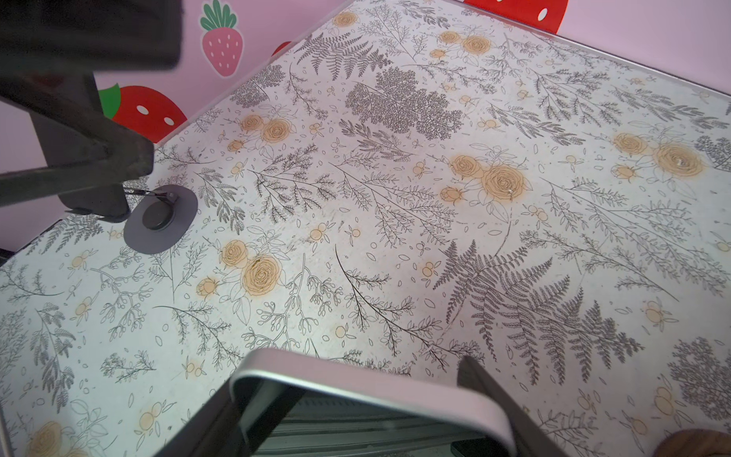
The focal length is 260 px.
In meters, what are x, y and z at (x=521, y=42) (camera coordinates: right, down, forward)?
(0.218, -0.244, 0.368)

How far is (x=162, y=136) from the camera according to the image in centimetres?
41.3

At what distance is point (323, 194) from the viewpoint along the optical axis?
0.296 m

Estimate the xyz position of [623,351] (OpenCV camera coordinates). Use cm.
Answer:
(19.9, 8.9, 21.0)

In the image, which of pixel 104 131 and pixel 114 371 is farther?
pixel 114 371

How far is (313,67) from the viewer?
39.0cm

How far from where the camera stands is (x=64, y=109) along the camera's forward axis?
98mm

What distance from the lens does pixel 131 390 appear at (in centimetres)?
23.0

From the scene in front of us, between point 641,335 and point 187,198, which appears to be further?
point 187,198

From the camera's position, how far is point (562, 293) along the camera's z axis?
0.231 metres

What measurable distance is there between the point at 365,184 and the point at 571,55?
0.324 meters

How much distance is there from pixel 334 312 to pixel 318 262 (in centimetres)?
5.0

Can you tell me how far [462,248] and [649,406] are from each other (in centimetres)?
16.1

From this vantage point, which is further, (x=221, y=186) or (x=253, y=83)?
(x=253, y=83)

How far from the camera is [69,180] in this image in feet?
0.329

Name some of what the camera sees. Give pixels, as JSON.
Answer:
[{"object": "silver-rimmed phone", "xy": [370, 410]}]

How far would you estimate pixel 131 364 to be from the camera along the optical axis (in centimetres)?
23.9

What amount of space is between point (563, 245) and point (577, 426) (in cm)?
13.3
